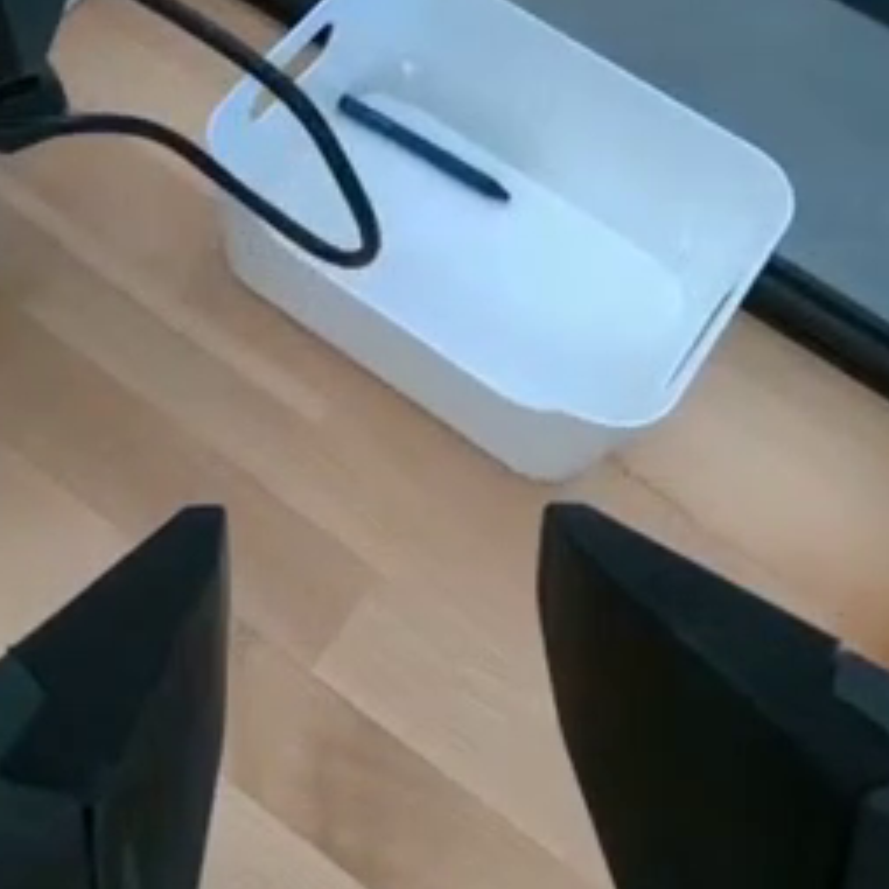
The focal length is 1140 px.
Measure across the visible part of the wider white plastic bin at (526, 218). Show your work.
Actual span ≈ 15.4 cm
Edges: (383, 379), (586, 48)
Span in the image = sqrt((586 - 383)^2 + (379 - 48)^2) = 388 px
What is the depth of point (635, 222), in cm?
49.3
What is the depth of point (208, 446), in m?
0.452
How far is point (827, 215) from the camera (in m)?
1.527
